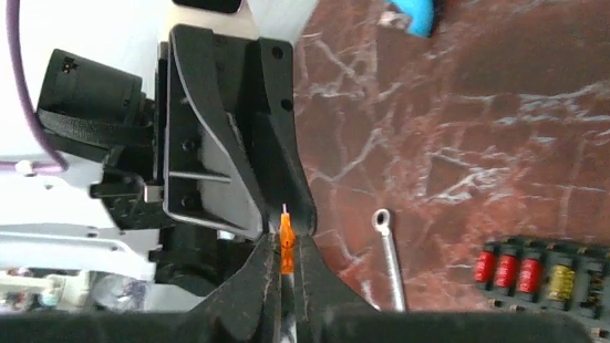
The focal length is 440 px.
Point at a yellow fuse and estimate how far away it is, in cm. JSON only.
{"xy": [561, 284], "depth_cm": 23.5}
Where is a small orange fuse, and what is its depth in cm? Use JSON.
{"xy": [291, 238], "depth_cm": 13.7}
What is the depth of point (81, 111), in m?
0.278
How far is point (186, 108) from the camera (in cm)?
22.5
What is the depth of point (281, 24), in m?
0.672
